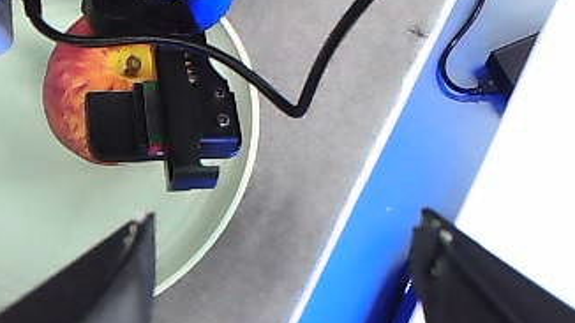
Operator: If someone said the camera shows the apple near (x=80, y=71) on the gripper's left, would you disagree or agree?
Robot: agree
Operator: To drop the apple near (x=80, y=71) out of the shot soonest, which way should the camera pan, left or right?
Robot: right
